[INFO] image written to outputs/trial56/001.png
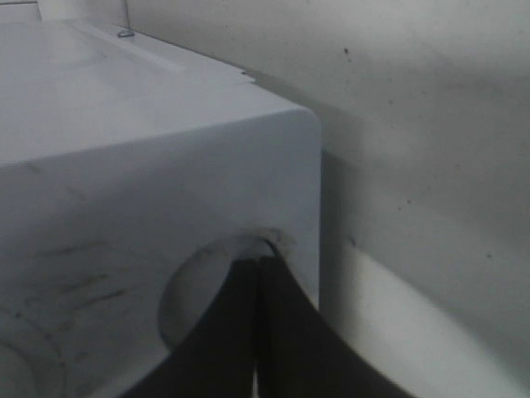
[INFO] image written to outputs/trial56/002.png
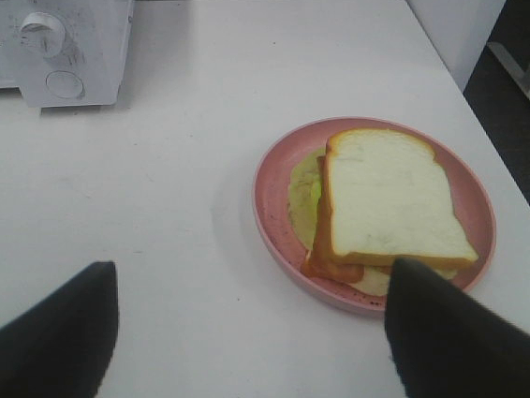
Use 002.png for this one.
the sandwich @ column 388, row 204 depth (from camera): 38.5 centimeters
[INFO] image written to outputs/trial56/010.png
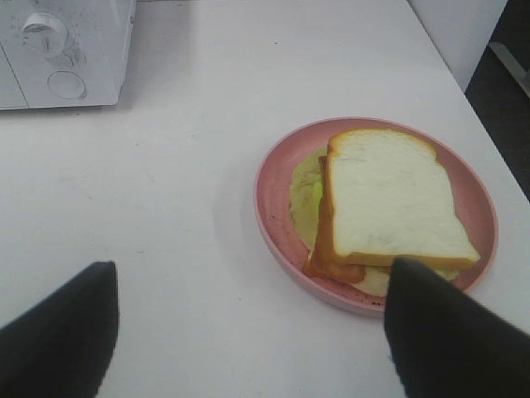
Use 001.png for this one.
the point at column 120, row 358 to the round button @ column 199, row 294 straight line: 2.2 centimeters
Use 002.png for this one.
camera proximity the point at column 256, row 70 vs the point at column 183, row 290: The point at column 183, row 290
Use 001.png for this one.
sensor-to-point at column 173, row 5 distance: 23.6 centimeters
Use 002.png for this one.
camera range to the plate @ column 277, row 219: 42.6 centimeters
